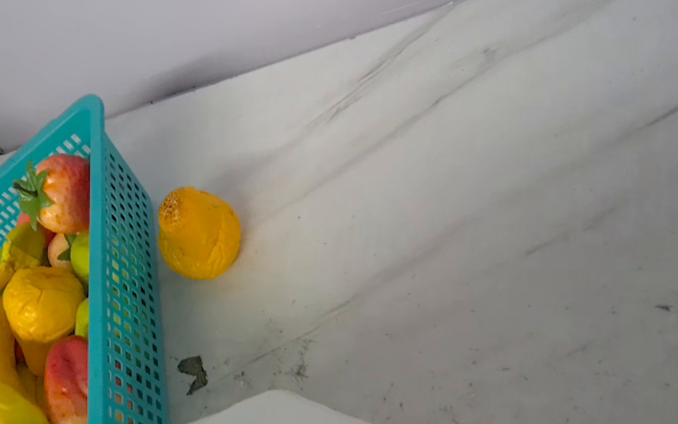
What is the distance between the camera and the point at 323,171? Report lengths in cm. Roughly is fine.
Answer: From where the picture was taken, the point at 323,171 is about 39 centimeters away.
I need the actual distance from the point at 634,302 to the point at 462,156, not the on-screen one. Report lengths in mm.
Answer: distance from the point at 634,302 to the point at 462,156 is roughly 116 millimeters
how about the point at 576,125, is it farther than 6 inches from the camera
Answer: yes
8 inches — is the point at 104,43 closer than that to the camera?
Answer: no
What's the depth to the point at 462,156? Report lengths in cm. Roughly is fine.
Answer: The z-distance from the camera to the point at 462,156 is 35 centimeters.
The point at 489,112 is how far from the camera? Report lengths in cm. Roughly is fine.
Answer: The range from the camera to the point at 489,112 is 35 centimeters.
